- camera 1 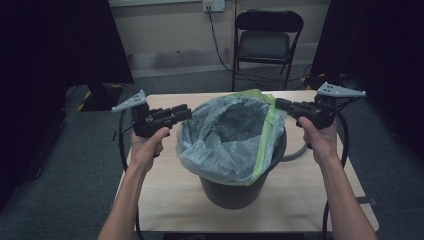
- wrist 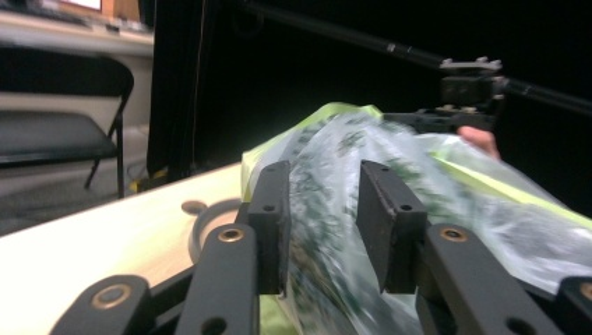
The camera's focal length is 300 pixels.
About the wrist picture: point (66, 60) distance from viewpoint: 34.6 inches
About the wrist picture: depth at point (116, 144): 46.8 inches
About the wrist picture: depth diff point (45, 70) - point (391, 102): -12.6 inches
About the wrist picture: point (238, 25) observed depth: 57.2 inches
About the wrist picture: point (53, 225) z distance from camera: 17.1 inches
